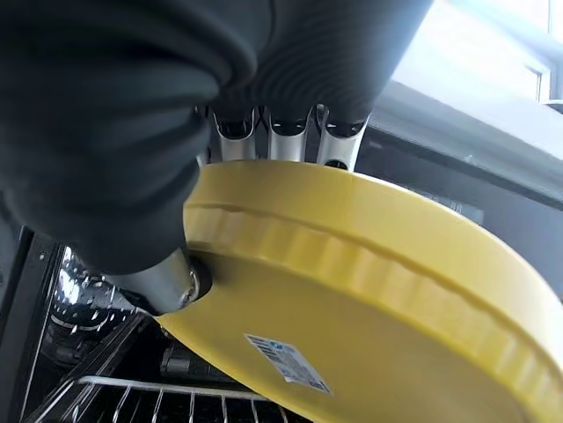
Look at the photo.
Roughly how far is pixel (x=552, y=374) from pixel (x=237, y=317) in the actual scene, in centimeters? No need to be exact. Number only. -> 11
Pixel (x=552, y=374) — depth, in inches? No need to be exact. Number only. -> 3
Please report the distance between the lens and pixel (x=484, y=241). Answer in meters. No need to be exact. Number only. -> 0.08
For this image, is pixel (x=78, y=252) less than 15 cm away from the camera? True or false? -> true
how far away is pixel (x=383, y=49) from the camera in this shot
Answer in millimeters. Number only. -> 68
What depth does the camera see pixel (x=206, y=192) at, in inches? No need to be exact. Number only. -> 4
